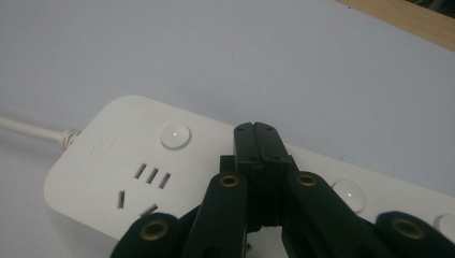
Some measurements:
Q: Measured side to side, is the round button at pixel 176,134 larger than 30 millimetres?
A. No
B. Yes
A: A. No
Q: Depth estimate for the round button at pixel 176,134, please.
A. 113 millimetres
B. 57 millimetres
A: A. 113 millimetres
